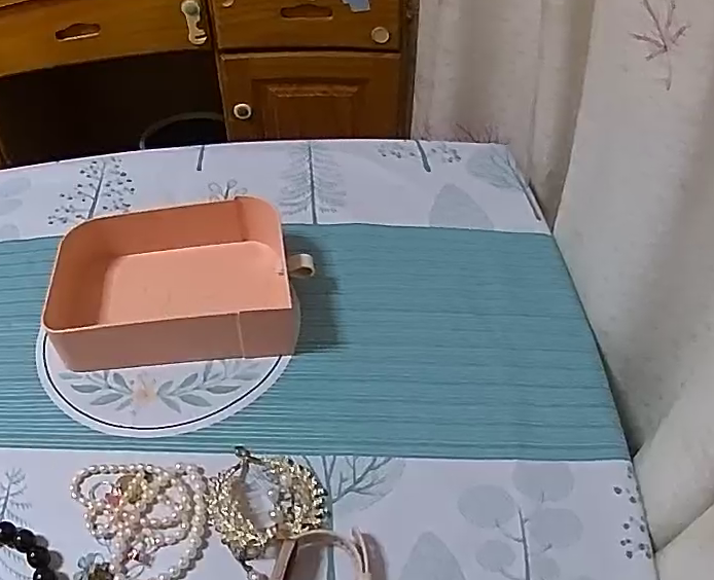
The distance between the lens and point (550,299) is 50.2 cm.
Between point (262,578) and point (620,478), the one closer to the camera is point (262,578).
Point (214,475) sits 37.3 cm from the camera.
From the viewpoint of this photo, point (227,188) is 58.6 cm away.
